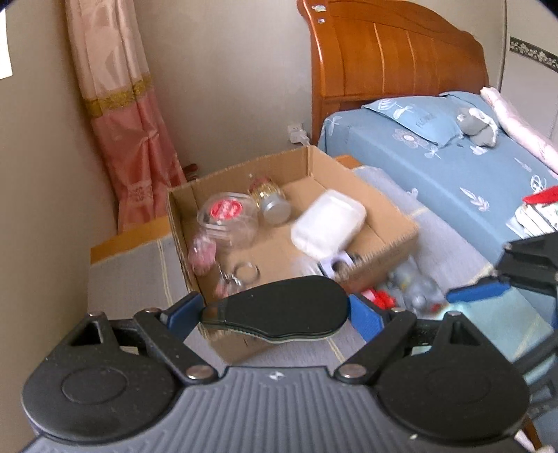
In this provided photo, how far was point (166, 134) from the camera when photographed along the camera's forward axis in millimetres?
824

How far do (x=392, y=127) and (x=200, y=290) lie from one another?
3.276 feet

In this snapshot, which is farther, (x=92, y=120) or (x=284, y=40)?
(x=284, y=40)

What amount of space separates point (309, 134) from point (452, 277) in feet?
3.79

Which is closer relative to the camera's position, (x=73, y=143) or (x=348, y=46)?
(x=73, y=143)

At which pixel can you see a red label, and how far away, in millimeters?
(225, 208), 340 millimeters

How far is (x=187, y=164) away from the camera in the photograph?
1.13 meters

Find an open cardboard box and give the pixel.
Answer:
(380,240)

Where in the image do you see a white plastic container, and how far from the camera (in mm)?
[328, 223], 302 mm

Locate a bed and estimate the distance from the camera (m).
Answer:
(453, 167), 0.703 m

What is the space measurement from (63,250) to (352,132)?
3.219 ft

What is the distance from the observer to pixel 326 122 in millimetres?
1056

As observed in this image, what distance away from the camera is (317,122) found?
1116 millimetres

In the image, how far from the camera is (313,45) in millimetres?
883

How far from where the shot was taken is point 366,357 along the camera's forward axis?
0.216 ft

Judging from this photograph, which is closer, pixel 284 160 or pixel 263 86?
pixel 284 160

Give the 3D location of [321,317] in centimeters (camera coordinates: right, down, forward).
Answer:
(2.3, 4.3, 12.8)

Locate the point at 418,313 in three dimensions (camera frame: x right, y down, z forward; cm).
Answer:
(16.1, 9.0, 25.2)

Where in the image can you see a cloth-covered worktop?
(133, 275)

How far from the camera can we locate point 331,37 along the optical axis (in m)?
0.86

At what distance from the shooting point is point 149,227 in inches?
15.97
